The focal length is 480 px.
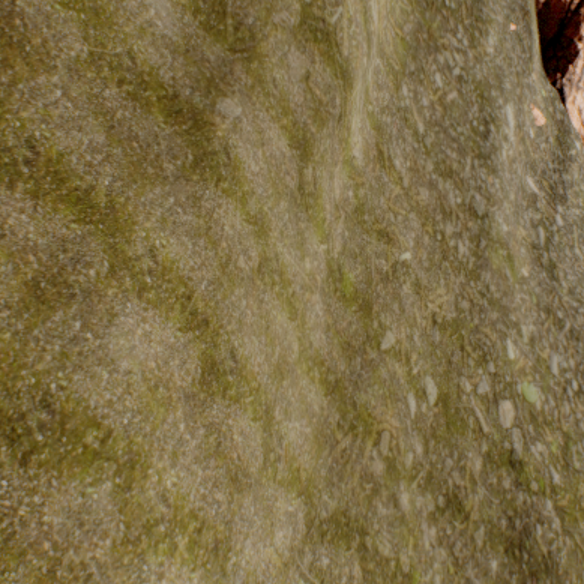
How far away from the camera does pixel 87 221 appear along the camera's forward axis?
952cm

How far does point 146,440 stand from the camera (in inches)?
397

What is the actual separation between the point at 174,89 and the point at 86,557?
955cm

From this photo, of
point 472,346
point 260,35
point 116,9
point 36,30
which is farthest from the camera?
point 472,346

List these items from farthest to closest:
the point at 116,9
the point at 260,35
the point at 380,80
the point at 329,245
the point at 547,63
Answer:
the point at 547,63, the point at 380,80, the point at 329,245, the point at 260,35, the point at 116,9

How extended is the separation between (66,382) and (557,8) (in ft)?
151

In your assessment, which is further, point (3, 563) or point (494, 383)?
point (494, 383)

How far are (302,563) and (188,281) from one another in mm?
9195

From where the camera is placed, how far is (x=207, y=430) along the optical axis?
37.6ft

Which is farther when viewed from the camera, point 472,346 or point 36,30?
point 472,346

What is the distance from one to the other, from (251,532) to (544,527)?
1759 centimetres

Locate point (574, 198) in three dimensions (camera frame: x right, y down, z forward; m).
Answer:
(21.48, -7.14, 34.38)

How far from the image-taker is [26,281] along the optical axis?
8.75m

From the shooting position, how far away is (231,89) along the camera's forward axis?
12203 millimetres

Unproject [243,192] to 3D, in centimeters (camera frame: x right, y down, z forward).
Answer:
(-122, -265, 1238)

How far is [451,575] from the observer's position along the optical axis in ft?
64.6

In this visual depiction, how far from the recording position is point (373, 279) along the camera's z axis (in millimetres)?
19011

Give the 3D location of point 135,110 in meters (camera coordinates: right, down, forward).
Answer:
(-3.48, -4.13, 10.55)

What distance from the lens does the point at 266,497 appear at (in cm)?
1344

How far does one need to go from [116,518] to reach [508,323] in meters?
21.8

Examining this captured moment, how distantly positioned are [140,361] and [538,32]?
42663 millimetres

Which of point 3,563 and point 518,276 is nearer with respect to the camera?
point 3,563

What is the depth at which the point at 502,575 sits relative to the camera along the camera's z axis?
840 inches
